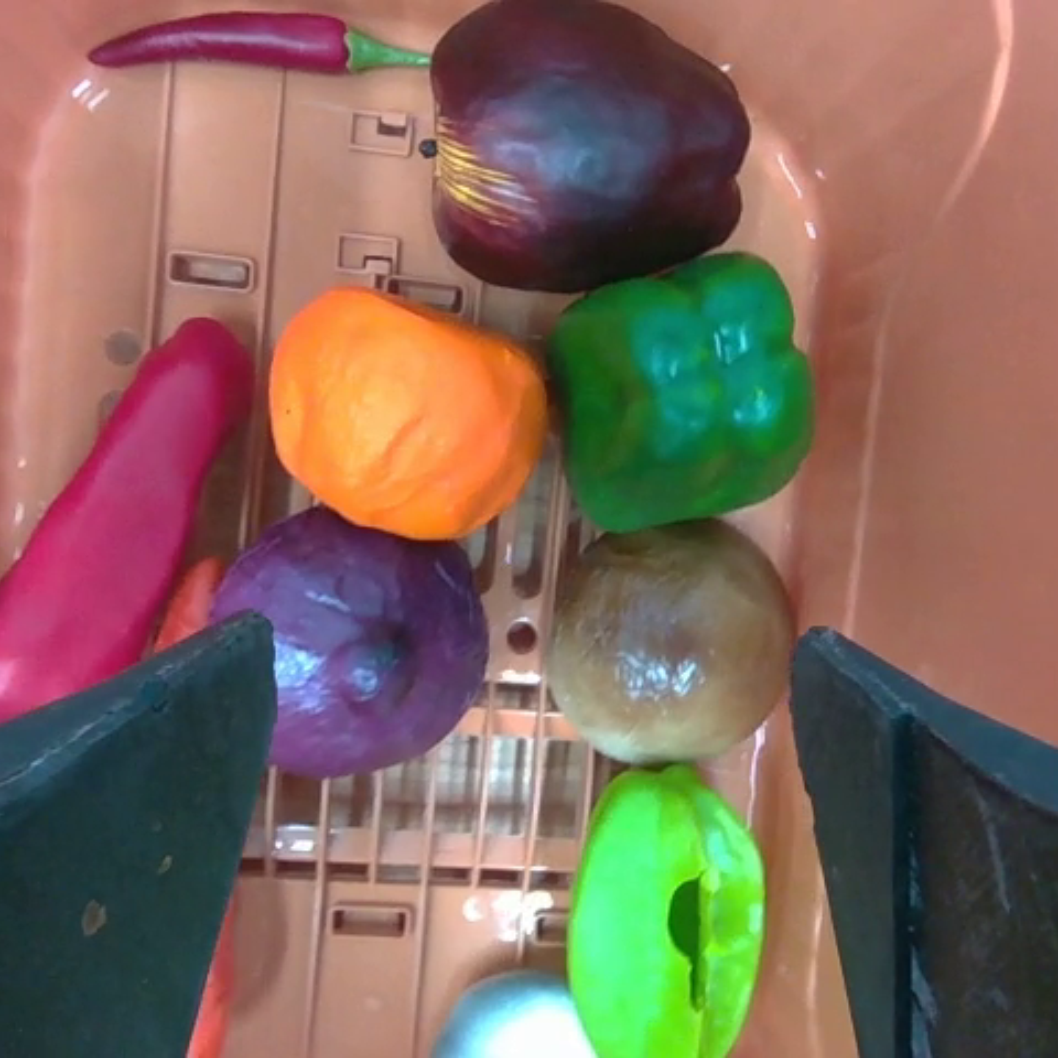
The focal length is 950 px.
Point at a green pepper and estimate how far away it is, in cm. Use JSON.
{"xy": [679, 389], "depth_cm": 21.7}
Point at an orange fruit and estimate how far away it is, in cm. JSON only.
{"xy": [406, 415], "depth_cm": 22.2}
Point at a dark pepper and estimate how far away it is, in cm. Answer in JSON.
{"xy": [587, 137], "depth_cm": 22.2}
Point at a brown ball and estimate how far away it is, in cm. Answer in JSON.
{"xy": [668, 638], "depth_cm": 27.1}
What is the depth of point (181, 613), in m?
0.256
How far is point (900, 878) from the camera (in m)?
0.097
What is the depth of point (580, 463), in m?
0.254
